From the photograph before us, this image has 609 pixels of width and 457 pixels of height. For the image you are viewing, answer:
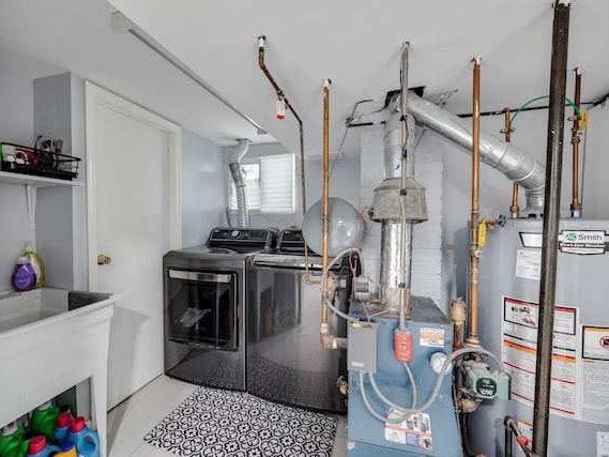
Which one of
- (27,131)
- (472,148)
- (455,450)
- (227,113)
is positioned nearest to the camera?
(455,450)

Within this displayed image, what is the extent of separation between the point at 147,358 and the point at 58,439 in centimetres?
79

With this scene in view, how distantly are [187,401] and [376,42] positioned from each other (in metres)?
2.41

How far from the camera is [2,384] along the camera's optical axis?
0.96 metres

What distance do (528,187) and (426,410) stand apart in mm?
1032

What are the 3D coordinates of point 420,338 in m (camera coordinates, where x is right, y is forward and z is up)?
(0.44, 1.00, -0.42)

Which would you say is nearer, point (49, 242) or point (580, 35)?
point (580, 35)

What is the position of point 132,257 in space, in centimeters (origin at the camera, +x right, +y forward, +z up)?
(-131, 189, -22)

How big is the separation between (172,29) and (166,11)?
87 mm

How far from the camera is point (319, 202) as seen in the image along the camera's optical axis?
1.32 m

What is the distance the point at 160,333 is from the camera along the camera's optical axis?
6.97 ft

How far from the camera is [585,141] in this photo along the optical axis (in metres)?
1.51

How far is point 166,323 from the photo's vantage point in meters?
2.10

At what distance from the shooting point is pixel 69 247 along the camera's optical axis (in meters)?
1.47

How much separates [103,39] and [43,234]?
1.18 metres

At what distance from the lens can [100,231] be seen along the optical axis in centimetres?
166

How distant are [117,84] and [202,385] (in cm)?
226

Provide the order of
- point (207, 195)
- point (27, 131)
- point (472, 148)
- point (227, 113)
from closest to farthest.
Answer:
point (472, 148)
point (27, 131)
point (227, 113)
point (207, 195)

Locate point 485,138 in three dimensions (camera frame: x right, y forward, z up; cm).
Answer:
(75, 111, 38)

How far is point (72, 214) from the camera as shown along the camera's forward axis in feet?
4.81

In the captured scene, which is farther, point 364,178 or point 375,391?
point 364,178

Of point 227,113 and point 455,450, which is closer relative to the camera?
point 455,450

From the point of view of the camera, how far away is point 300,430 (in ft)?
5.34
